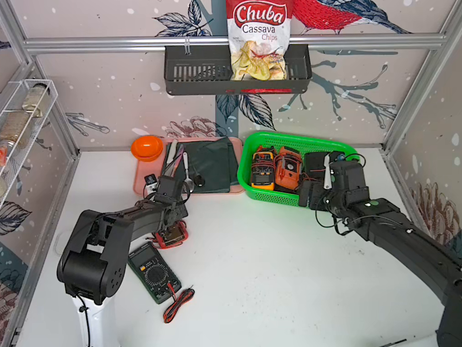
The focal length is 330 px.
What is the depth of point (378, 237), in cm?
59.2
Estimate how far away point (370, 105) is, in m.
1.17
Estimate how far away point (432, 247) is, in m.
0.52
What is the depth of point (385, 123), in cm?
122.4
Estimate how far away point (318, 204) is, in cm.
80.2
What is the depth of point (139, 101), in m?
1.14
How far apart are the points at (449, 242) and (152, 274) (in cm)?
86.4
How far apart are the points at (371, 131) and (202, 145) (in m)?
0.63
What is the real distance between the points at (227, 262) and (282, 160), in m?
0.37
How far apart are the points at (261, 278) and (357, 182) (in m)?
0.40
